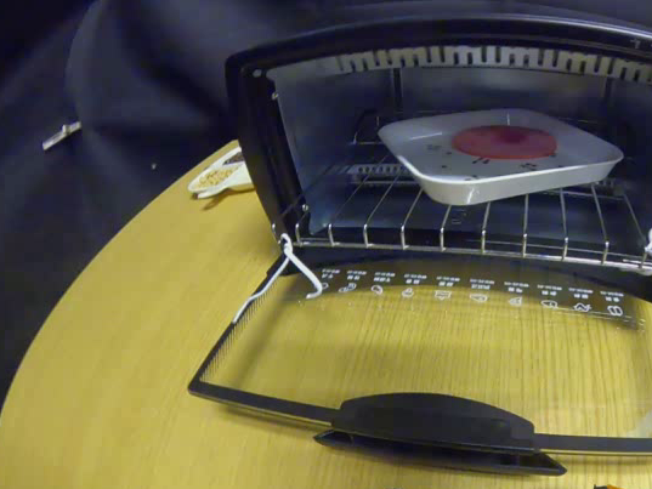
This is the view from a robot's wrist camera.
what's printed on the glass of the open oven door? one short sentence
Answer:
A curved row of small white icons with text above them runs along the glass near the hinge.
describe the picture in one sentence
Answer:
A toaster oven with its door open sits on a round wooden table, with a white item with a red patch resting on the wire rack inside.
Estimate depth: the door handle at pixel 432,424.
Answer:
The depth is 134 mm.
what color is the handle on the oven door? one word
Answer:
Black
